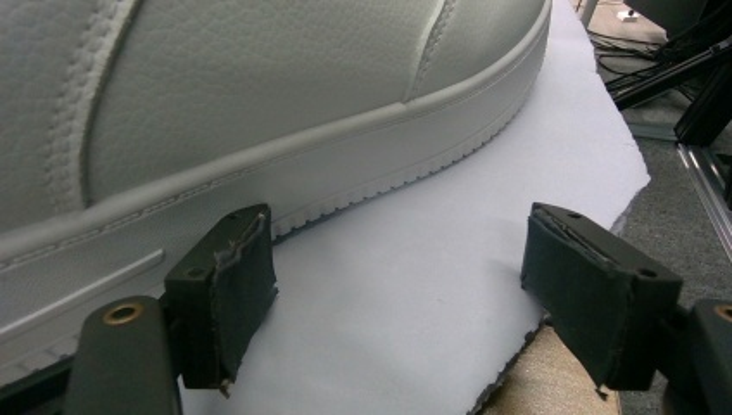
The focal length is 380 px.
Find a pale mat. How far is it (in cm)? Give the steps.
Position in the image: (432, 286)
Opposite edges: (369, 200), (509, 358)
Apparent span = sqrt((509 - 369)^2 + (358 - 200)^2) = 211 px
Physical span ≈ 6.3 cm
Distance from the camera = focal length * physical span / apparent span = 380 * 6.3 / 211 = 11.3 cm
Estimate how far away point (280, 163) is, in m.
0.097
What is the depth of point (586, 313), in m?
0.073
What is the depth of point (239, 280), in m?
0.068
